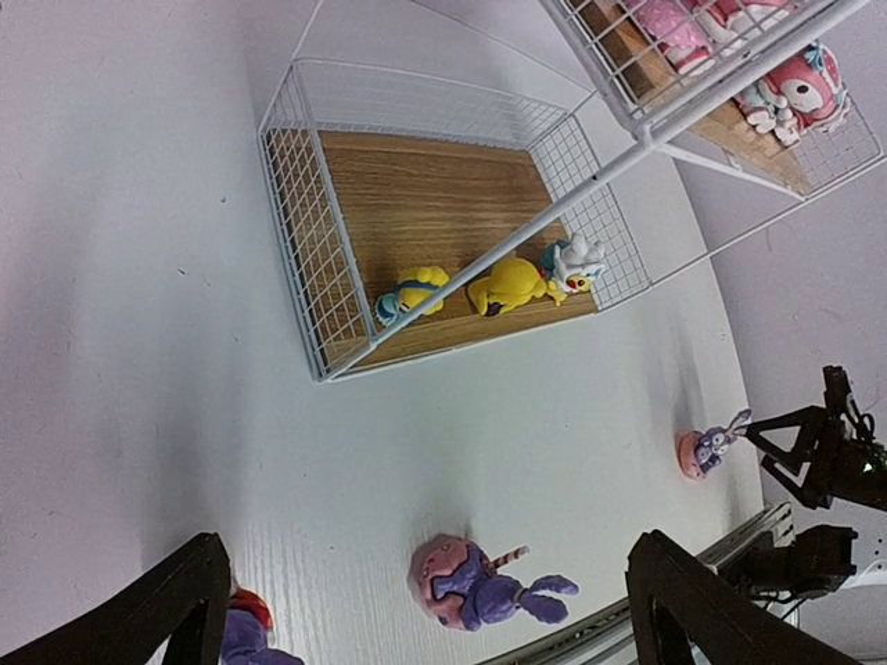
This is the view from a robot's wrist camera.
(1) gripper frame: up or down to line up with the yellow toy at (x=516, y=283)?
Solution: down
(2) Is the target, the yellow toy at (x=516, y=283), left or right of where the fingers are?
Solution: right
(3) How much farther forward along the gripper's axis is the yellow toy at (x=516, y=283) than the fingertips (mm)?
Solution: 249mm
